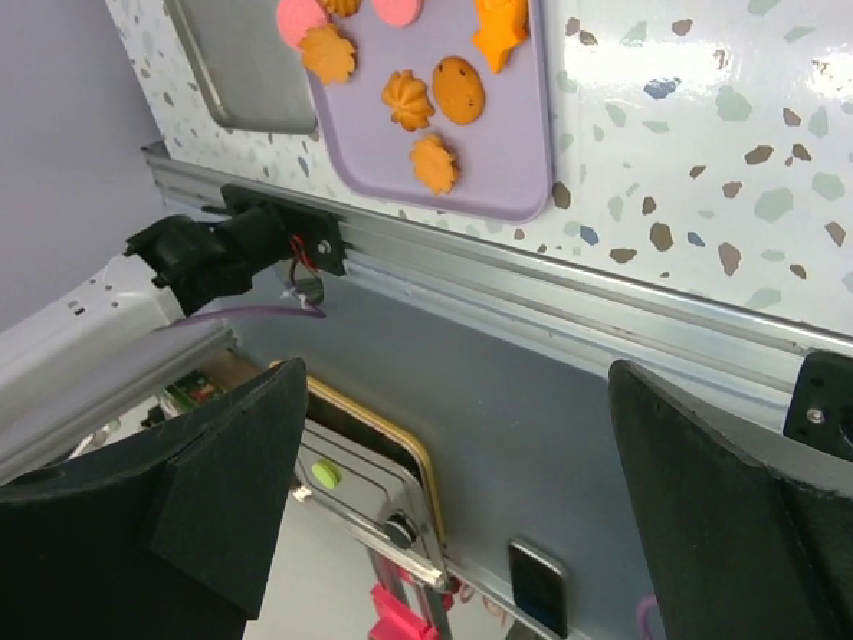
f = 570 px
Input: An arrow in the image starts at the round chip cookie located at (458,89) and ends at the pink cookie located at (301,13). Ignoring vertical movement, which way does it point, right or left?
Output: Left.
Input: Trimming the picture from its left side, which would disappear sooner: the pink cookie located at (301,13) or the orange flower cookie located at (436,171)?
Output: The pink cookie.
